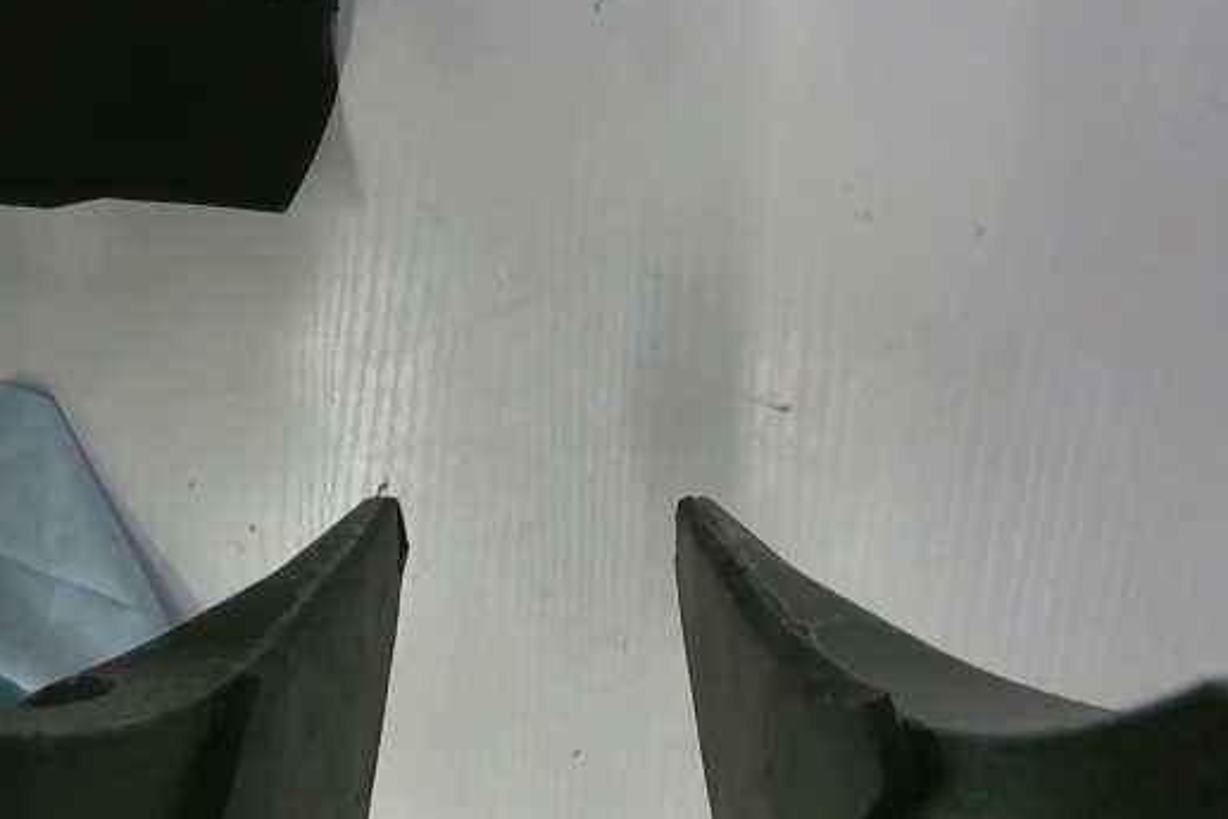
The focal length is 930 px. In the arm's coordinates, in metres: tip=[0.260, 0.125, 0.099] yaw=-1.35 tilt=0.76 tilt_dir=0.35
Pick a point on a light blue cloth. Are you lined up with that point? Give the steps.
Light blue cloth: pixel (3, 574)
Spot straight below the gripper: (586, 428)
Gap right in the picture ≈ -0.168 m
Gap up in the picture ≈ -0.046 m
Picture right, in the arm's axes = (cos(yaw), sin(yaw)) = (cos(-1.35), sin(-1.35)) = (0.219, -0.976)
Picture up, in the arm's axes = (-sin(yaw), cos(yaw)) = (0.976, 0.219)
Move = gap right × picture right + gap up × picture up = -0.168 × (0.219, -0.976) + (-0.046) × (0.976, 0.219) = (-0.082, 0.154) m
New position = tip + move = (0.260, 0.125) + (-0.082, 0.154) = (0.178, 0.279) m
Length of the move = √((-0.082)² + 0.154²) = 0.174 m
Lined up (within 0.02 m)? 0.174 ≥ 0.02, so no
